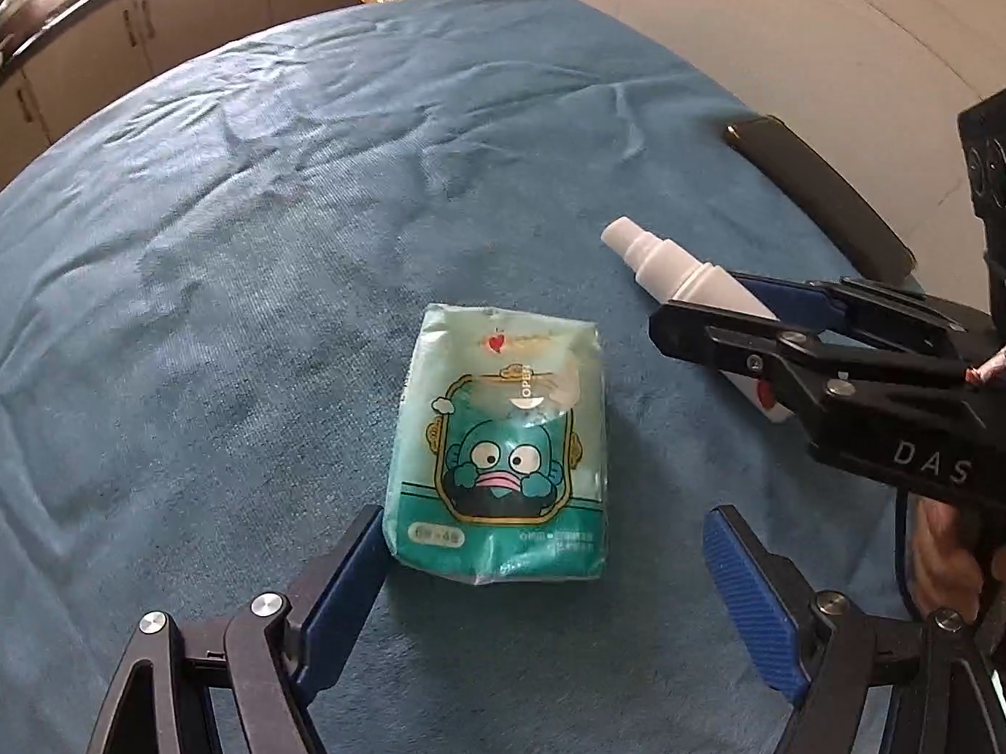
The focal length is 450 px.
width of the teal tissue pack? Answer in centimetres. No need to be exact. Digits only.

5

Along the viewing direction, how far away is the teal tissue pack? Answer in centimetres. No need to be exact. Digits only.

11

